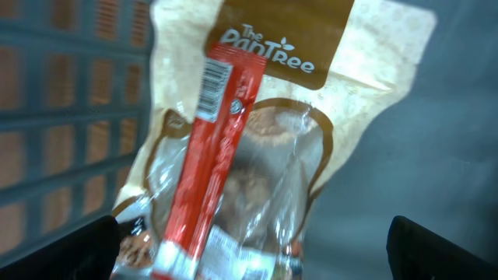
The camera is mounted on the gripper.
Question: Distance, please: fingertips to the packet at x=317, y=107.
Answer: Approx. 3.1 inches.

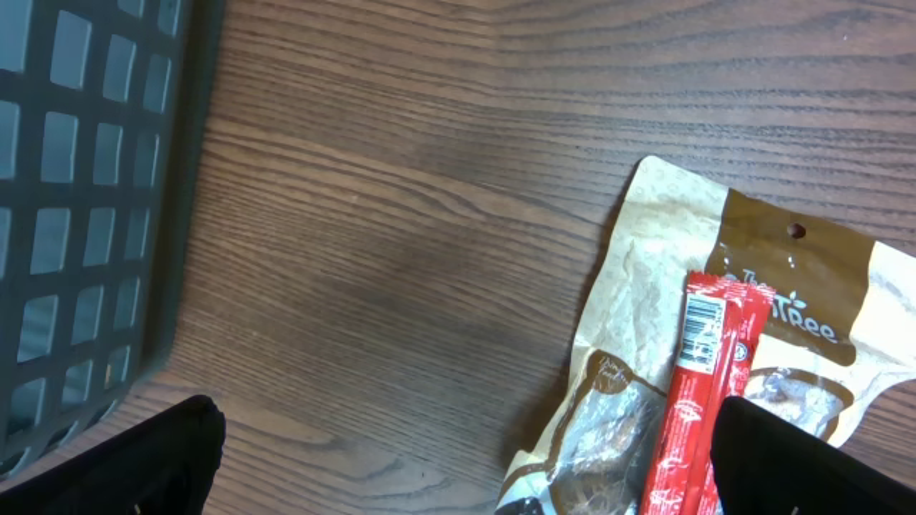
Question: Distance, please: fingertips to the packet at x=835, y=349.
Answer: Approx. 7.9 inches.

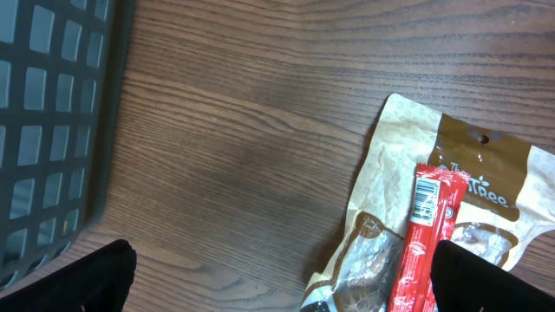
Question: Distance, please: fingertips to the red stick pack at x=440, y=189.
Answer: Approx. 6.2 inches.

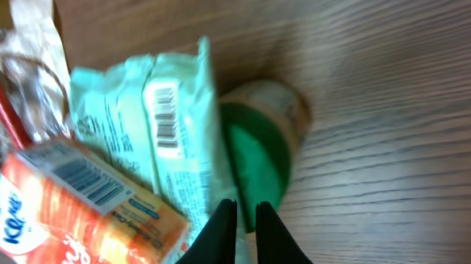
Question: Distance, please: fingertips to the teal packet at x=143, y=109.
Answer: Approx. 2.3 inches.

